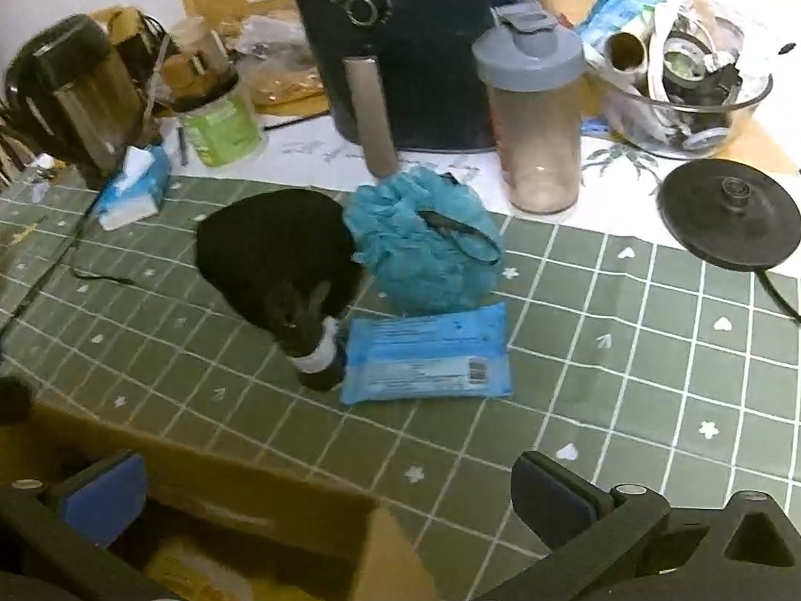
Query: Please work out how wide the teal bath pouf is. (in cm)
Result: 10.6
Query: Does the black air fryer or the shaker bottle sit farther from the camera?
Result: black air fryer
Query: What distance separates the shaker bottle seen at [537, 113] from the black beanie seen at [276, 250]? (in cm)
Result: 22.5
